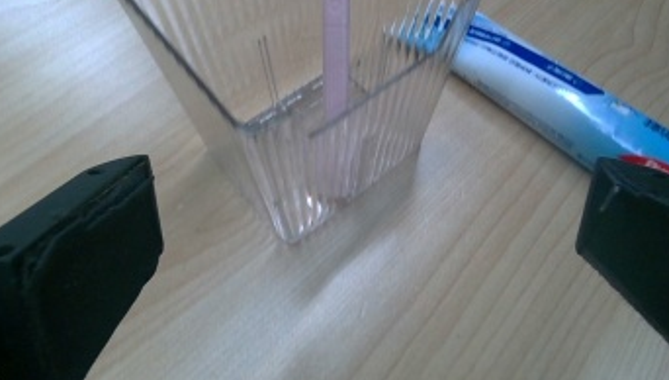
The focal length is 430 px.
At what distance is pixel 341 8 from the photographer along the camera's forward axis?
0.180m

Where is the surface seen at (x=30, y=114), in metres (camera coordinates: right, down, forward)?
(-0.185, -0.046, 0.258)

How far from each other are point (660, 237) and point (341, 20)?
14.9 centimetres

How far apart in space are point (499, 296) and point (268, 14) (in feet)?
0.595

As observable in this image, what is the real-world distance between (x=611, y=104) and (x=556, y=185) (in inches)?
1.94

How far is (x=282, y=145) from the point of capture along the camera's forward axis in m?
0.142

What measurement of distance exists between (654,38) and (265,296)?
12.12 inches

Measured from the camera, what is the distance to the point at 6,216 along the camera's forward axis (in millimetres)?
226

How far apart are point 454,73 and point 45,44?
27.4cm

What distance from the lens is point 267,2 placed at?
210 millimetres

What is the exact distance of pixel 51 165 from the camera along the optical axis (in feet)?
0.790

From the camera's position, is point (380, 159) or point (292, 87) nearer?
point (380, 159)

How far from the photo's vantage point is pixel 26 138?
0.820 ft

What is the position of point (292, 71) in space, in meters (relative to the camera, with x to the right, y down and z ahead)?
(-0.026, -0.072, 0.258)

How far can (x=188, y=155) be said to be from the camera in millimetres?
243

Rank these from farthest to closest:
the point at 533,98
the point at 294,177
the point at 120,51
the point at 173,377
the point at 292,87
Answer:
the point at 120,51
the point at 292,87
the point at 533,98
the point at 173,377
the point at 294,177

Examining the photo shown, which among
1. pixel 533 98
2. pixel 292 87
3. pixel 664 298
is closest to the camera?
pixel 664 298

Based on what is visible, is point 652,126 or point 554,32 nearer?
point 652,126

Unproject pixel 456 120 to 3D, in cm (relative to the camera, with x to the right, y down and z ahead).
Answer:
(7.3, -4.2, 25.2)

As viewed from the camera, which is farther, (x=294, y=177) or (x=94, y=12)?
(x=94, y=12)

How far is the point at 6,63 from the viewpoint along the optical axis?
27.7cm

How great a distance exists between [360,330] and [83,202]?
0.154 metres

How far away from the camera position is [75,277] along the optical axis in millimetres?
63
